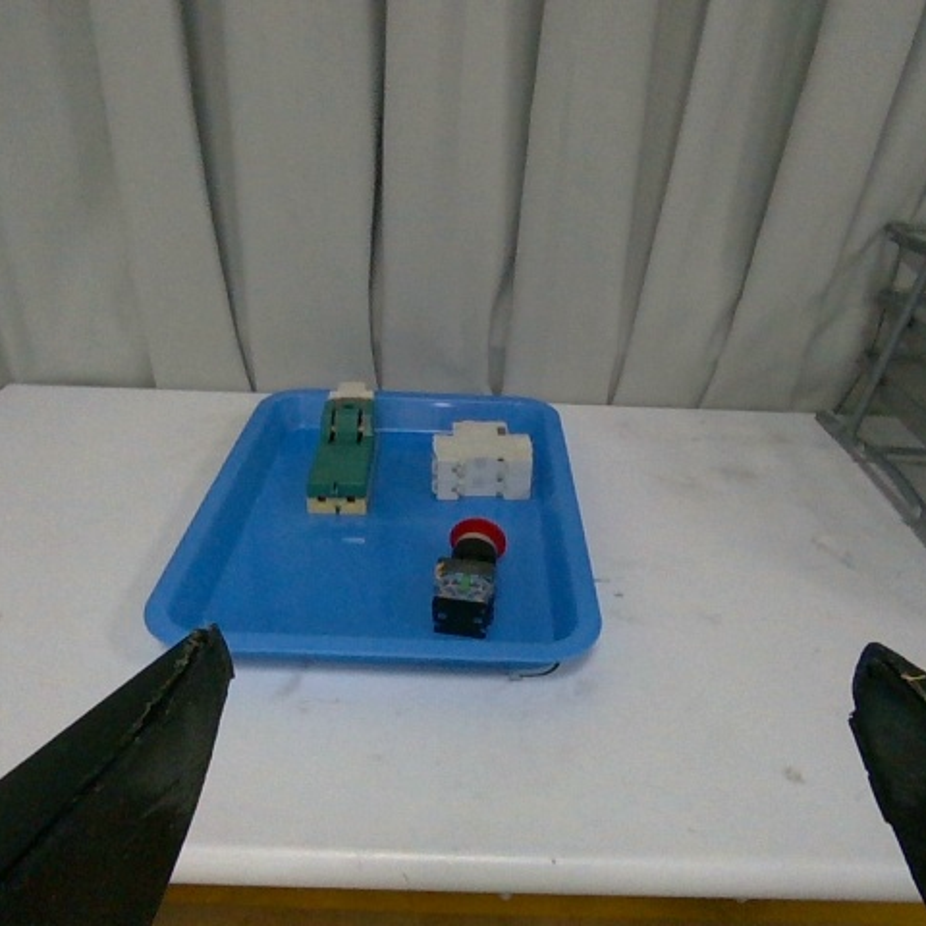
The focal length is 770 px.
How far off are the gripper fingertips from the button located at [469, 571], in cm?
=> about 37.8 centimeters
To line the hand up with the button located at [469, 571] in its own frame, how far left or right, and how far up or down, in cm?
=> 0.2 centimeters to the left, 22.2 centimeters down
